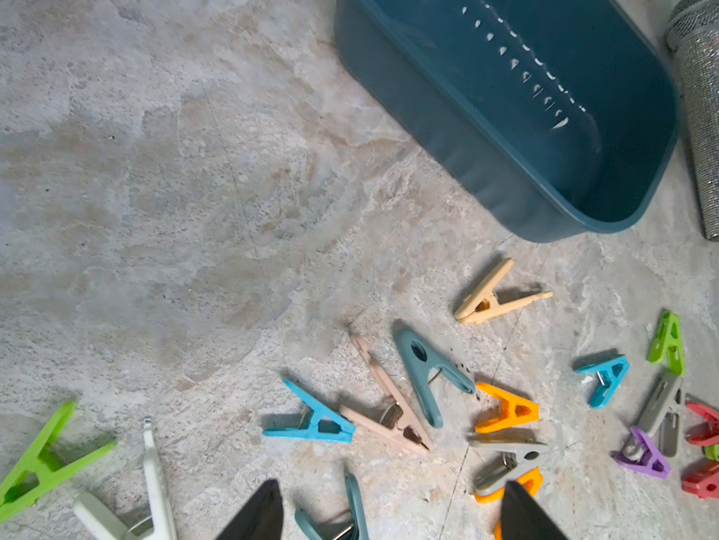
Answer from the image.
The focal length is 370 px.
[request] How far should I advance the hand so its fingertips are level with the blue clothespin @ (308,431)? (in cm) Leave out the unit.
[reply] 8.0
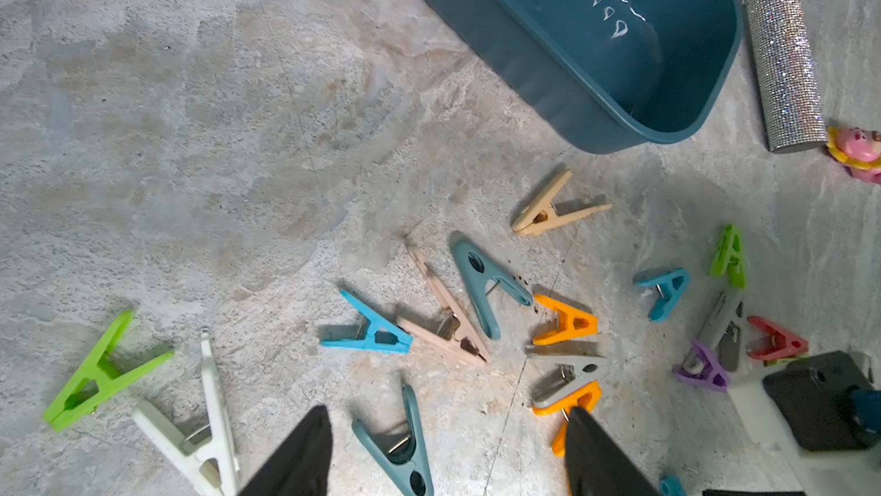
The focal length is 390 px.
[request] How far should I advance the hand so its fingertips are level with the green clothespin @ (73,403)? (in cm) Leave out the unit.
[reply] 5.1
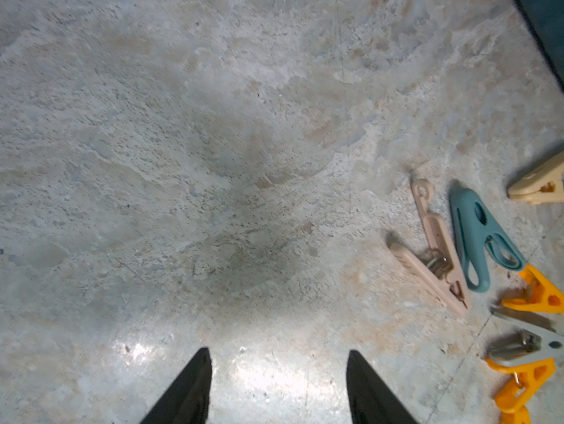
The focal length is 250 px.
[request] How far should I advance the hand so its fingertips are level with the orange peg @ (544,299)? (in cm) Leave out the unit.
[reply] 5.7
